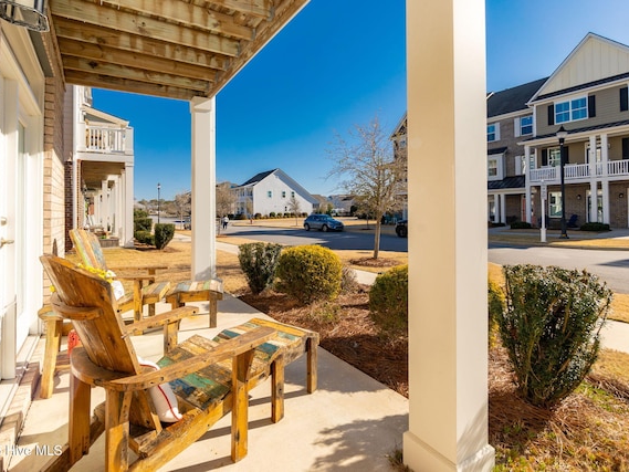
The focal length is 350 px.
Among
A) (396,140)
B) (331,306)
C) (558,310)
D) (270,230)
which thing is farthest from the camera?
(270,230)

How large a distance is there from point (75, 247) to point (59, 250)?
3.52 feet

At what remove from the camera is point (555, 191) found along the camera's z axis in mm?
21606

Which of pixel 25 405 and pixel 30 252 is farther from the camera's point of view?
pixel 30 252

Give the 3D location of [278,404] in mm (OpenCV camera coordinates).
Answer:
(-244, 1123, 2369)

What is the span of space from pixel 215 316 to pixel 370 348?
1.92m

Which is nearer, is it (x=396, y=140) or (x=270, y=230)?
(x=396, y=140)

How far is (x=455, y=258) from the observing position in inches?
64.7

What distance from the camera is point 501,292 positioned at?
324 centimetres

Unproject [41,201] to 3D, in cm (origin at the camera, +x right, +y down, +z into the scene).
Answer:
(-279, -35, 362)

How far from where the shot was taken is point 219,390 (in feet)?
6.52

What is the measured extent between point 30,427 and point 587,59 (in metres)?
26.8

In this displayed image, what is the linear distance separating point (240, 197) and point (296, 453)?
50027mm

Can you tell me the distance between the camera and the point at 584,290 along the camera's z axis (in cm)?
228

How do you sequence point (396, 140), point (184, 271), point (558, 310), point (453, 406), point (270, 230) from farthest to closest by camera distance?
point (270, 230) → point (396, 140) → point (184, 271) → point (558, 310) → point (453, 406)

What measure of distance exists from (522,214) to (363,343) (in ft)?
79.6

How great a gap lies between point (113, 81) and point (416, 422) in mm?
5507

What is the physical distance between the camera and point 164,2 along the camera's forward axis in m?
3.39

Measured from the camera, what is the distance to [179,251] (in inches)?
527

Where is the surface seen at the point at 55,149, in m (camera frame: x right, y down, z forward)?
(-2.92, -0.97, 4.00)

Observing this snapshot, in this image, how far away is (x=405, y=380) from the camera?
2960mm

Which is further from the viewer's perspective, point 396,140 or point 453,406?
point 396,140

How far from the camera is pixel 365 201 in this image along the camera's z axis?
1139 centimetres
